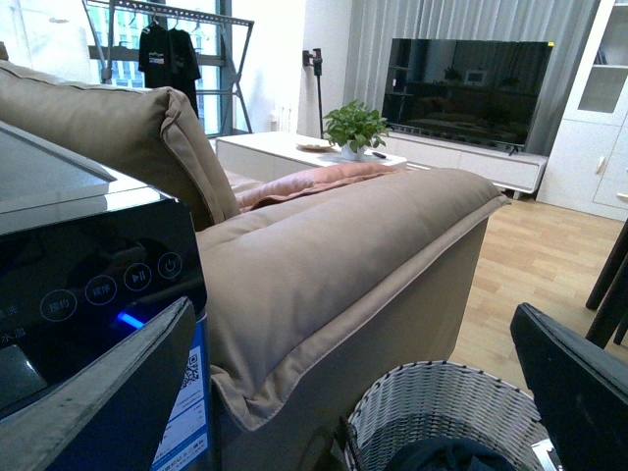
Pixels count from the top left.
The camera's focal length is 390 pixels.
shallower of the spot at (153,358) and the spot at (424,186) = the spot at (153,358)
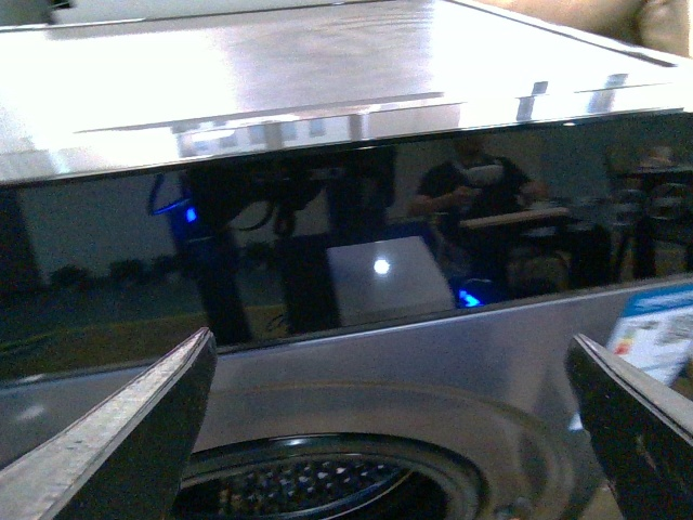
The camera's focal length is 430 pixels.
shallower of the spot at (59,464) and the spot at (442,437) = the spot at (59,464)
